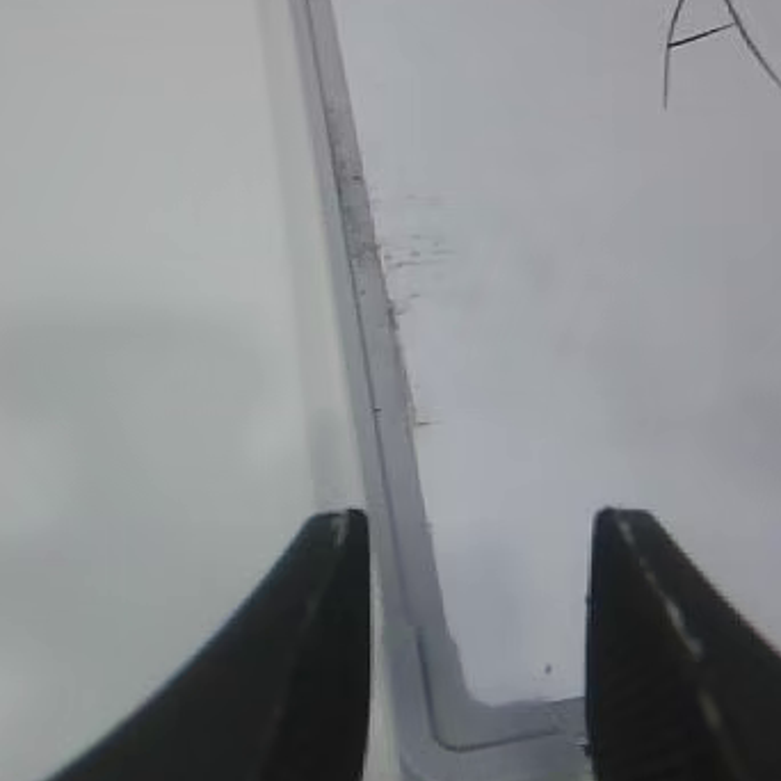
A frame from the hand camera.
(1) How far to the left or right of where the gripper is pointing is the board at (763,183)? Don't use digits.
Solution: right twelve centimetres
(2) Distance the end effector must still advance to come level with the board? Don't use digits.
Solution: thirty-three centimetres
